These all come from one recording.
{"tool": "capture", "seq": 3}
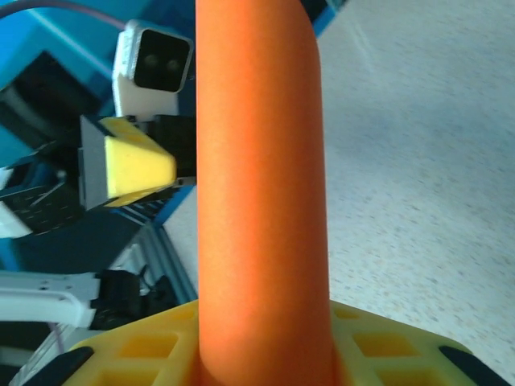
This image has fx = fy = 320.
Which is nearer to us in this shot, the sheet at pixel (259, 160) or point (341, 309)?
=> The sheet at pixel (259, 160)
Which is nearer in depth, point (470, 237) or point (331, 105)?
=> Point (470, 237)
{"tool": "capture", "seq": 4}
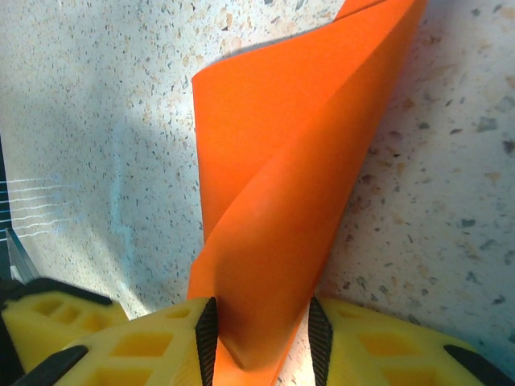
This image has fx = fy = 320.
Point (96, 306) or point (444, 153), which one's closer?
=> Point (444, 153)
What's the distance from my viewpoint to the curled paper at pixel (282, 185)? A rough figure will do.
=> Approximately 8 centimetres
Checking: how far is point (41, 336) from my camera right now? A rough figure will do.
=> Approximately 12 centimetres
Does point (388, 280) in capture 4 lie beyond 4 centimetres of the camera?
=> Yes
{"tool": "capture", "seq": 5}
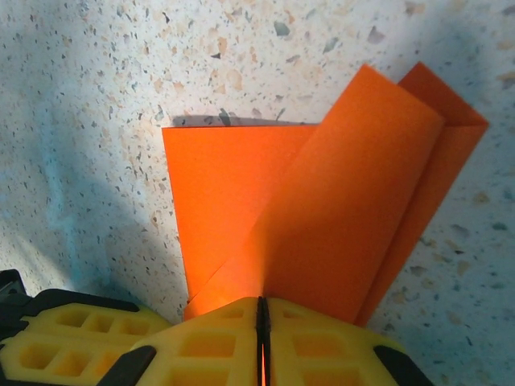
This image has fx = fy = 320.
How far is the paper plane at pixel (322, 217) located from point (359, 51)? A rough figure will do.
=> Approximately 4 centimetres
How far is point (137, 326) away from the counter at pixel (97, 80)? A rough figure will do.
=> Approximately 10 centimetres
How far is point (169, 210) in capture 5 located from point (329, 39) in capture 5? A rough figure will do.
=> Approximately 7 centimetres
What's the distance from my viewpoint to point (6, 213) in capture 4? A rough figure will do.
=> Approximately 57 centimetres
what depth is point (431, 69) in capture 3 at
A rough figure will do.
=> Approximately 47 centimetres
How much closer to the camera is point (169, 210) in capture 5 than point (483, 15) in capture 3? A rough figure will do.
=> 35 centimetres
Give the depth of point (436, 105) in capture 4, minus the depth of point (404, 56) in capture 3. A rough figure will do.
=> -45 centimetres
